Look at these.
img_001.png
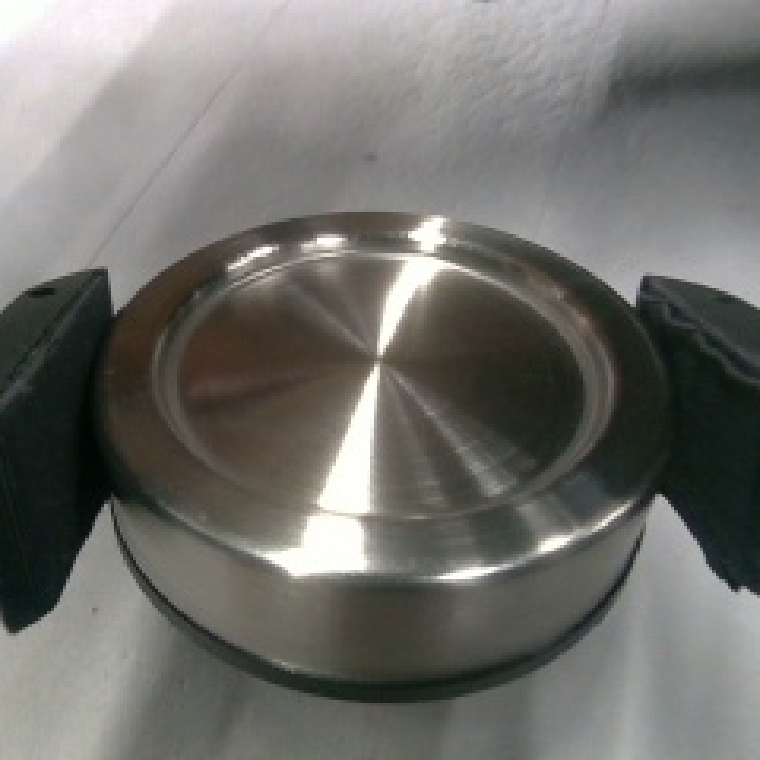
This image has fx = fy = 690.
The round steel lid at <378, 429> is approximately 6.3 cm in width.
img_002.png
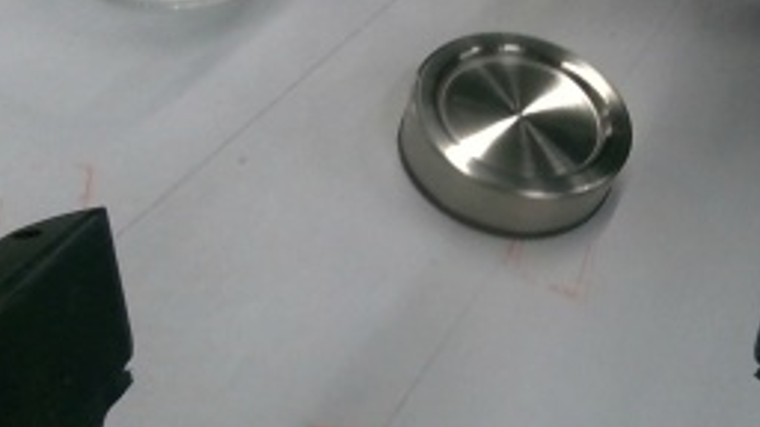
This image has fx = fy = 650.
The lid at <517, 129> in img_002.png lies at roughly 19.9 cm from the camera.
